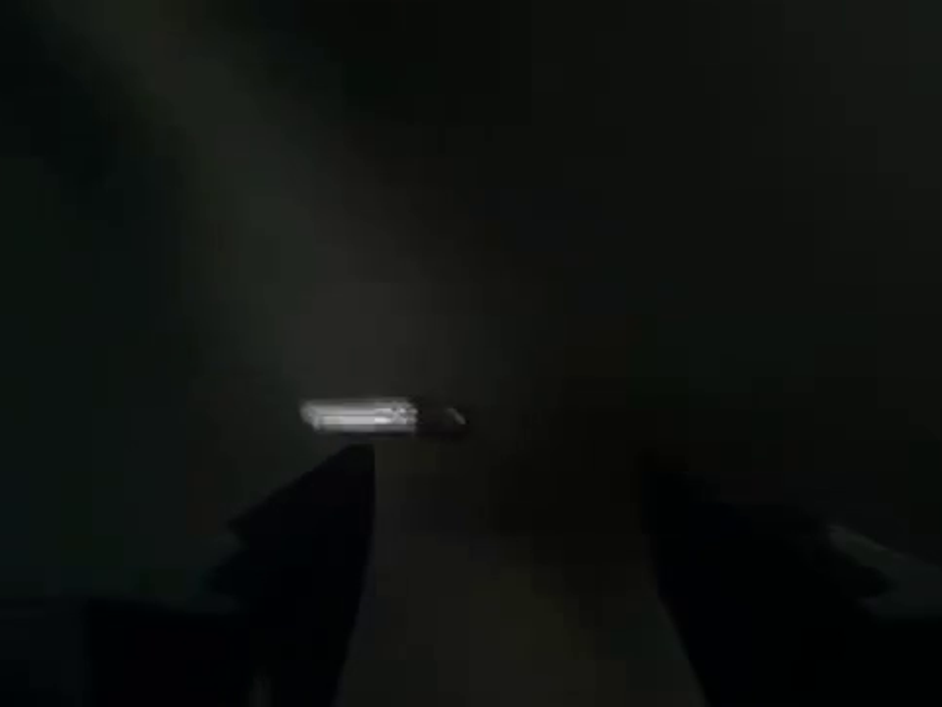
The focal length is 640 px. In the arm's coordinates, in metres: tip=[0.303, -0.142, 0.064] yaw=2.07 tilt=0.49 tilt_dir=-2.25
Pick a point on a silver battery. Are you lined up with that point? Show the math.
Silver battery: at (379, 415)
Going straight down, the gripper lands at: (530, 442)
Error right in the image ≈ -0.044 m
Error up in the image ≈ 0.007 m
Image right, in the arm's axes = (cos(yaw), sin(yaw)) = (cos(2.07), sin(2.07)) = (-0.479, 0.878)
Image up, in the arm's axes = (-sin(yaw), cos(yaw)) = (-0.878, -0.479)
Move = error right × image right + error up × image up = -0.044 × (-0.479, 0.878) + 0.007 × (-0.878, -0.479) = (0.015, -0.042) m
Goal = tip + move = (0.303, -0.142) + (0.015, -0.042) = (0.318, -0.184) m
Length of the move = √(0.015² + (-0.042)²) = 0.045 m
Lined up (within 0.02 m)? 0.045 ≥ 0.02, so no
